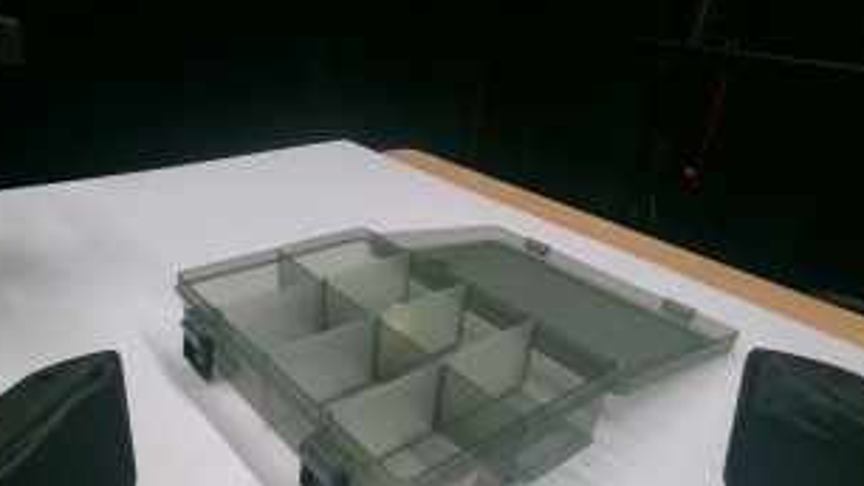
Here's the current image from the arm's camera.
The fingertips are 13.1 centimetres off the table.
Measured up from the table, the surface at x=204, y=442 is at 0.0 centimetres.
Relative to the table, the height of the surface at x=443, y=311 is 3.0 centimetres.
